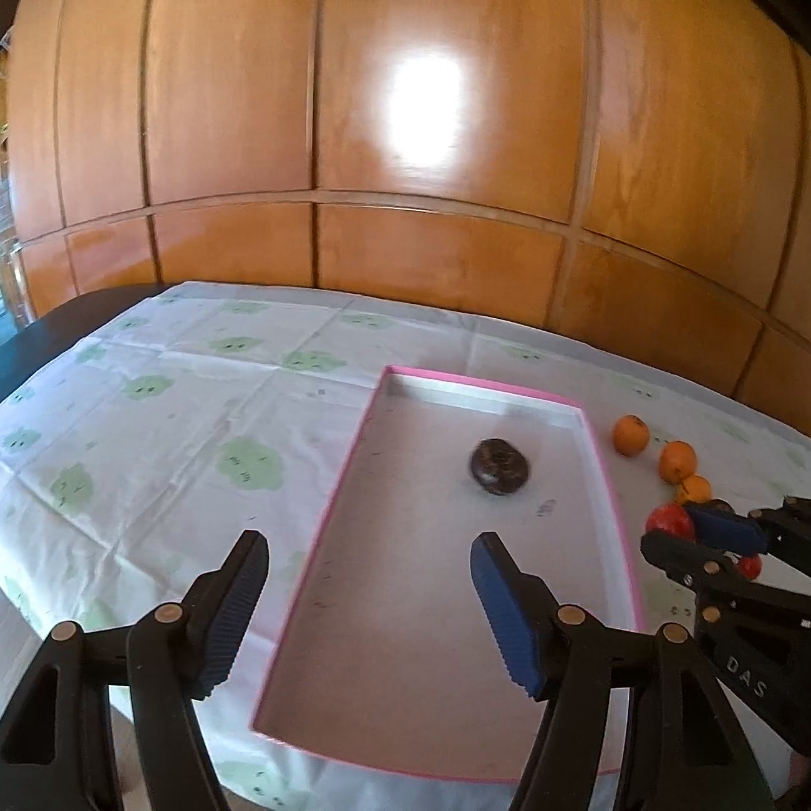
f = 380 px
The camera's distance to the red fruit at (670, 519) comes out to 14.0 centimeters.
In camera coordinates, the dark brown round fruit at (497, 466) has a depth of 25.5 centimeters.
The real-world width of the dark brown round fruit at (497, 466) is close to 4.3 centimeters.
